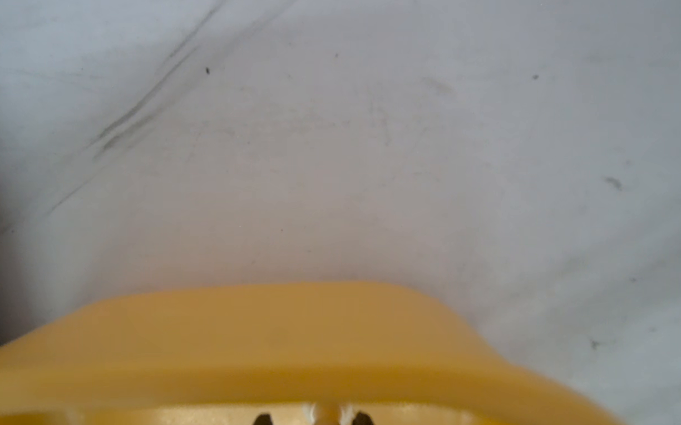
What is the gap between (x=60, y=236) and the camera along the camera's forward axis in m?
0.107

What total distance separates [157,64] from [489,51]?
9.0 cm

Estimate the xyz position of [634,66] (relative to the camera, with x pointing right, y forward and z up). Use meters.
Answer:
(0.075, 0.104, 0.035)

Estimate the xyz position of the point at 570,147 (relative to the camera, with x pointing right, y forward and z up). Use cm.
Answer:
(6.1, 10.7, 1.6)

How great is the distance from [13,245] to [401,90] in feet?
0.408

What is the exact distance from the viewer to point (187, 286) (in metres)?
0.110

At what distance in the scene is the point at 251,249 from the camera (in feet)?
0.357

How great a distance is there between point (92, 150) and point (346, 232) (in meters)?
0.078

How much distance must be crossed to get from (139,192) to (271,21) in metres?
0.059

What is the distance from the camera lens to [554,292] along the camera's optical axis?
0.372 ft

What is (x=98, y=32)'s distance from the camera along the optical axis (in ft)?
0.327

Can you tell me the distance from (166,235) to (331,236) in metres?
0.049

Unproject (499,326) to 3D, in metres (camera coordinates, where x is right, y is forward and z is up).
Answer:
(0.047, 0.115, -0.032)

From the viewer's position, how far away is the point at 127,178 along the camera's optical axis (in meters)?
0.105

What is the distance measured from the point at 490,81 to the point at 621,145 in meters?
0.039

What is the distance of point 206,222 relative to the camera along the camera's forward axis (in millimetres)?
108

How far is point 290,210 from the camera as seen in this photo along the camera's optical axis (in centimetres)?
10.8

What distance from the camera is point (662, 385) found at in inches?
4.66
